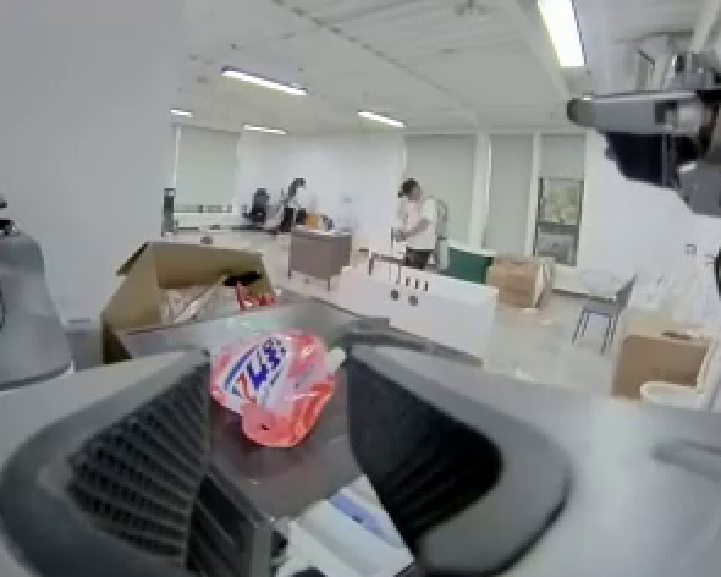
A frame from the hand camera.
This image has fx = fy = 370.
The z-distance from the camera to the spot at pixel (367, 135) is 17 feet.
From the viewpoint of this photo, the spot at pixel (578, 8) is 7 feet away.
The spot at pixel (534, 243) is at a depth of 18 feet.
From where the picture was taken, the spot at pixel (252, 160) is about 18 feet away.
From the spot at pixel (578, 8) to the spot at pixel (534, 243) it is 13 feet.
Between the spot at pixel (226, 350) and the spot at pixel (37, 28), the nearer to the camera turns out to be the spot at pixel (226, 350).
